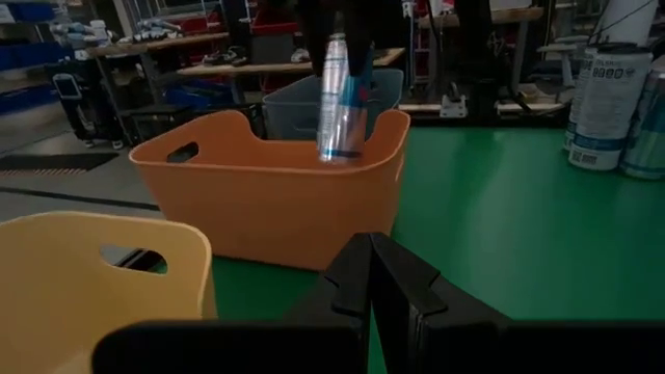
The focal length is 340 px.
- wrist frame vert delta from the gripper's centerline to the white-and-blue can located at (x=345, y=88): Up by 3.7 centimeters
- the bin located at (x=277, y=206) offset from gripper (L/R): Left by 6.3 centimeters
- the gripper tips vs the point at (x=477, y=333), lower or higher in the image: Higher
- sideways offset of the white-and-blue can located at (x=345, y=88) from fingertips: Left by 0.1 centimeters
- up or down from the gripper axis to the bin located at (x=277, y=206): Down
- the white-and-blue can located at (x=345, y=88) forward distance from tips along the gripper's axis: 23.8 centimeters
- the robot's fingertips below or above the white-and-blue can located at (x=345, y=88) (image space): Below
